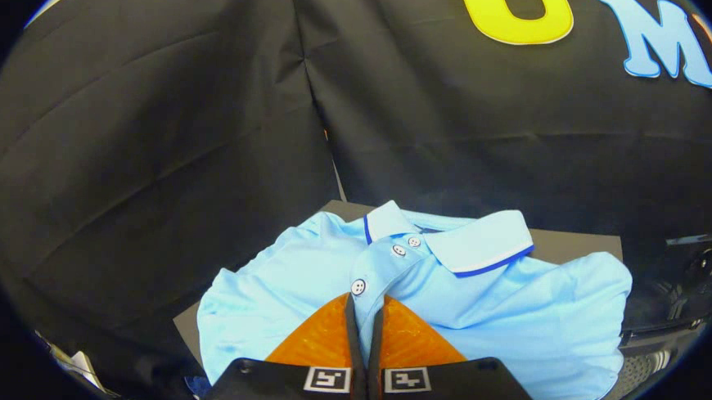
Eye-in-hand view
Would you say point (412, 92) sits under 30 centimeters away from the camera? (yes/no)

No.

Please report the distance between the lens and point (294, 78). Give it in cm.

Approximately 73 centimeters.

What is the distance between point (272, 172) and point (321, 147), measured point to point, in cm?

Approximately 19 centimeters.

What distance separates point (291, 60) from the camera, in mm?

Approximately 709 millimeters.

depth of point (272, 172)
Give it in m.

Approximately 0.73 meters.

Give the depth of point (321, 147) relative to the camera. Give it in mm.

Approximately 829 millimeters.

